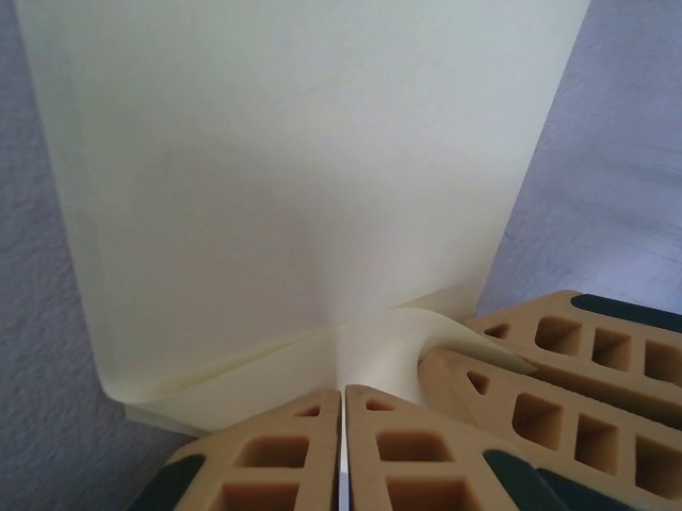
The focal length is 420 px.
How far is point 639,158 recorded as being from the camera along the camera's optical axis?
0.18m

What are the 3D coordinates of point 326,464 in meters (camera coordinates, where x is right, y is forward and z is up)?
(-0.001, 0.061, -0.031)

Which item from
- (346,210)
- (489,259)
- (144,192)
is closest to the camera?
(144,192)

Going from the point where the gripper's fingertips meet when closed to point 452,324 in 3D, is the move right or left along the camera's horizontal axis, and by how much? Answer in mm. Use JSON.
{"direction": "right", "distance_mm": 30}

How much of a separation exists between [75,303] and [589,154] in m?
0.16

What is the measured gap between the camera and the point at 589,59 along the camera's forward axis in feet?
0.38

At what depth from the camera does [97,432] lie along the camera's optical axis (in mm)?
61

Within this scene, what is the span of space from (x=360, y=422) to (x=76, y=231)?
0.176ft

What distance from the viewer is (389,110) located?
0.07 metres

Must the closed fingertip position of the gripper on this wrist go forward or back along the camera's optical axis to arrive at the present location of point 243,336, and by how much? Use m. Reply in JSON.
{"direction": "back", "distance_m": 0.021}

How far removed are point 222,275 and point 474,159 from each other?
6.6 centimetres

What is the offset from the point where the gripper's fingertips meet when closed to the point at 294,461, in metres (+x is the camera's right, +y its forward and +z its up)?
(-0.008, -0.021, -0.003)

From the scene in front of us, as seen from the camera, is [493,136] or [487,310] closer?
[493,136]

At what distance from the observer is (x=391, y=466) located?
60 mm

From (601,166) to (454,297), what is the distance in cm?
8.8

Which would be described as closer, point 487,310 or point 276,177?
point 276,177

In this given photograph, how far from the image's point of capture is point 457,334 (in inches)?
4.33

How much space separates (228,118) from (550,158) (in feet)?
0.34

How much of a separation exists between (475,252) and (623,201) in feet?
0.41

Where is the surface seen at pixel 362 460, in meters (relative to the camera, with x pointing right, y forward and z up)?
(0.004, 0.062, -0.031)

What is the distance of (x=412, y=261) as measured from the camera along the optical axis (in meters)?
0.10

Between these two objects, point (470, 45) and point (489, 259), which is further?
point (489, 259)

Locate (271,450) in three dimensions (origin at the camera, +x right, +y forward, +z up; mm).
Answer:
(-11, 72, -35)

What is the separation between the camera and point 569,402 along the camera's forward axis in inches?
3.61

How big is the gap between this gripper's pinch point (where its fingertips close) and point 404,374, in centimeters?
2.5

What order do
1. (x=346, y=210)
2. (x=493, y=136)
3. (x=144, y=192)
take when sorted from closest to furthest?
(x=144, y=192)
(x=346, y=210)
(x=493, y=136)

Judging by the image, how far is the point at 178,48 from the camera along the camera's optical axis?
48 millimetres
